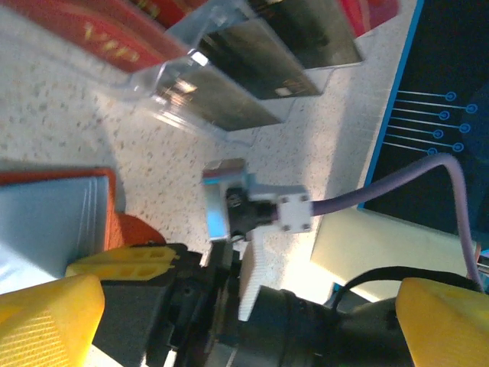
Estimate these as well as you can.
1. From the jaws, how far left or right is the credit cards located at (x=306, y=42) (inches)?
I'd say 1.4 inches to the right.
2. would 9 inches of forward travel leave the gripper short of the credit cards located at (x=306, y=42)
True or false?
False
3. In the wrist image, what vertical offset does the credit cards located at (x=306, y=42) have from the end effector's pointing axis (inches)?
Looks like 2.6 inches up.
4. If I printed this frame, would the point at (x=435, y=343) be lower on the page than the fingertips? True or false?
True.
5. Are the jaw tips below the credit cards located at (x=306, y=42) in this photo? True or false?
True.
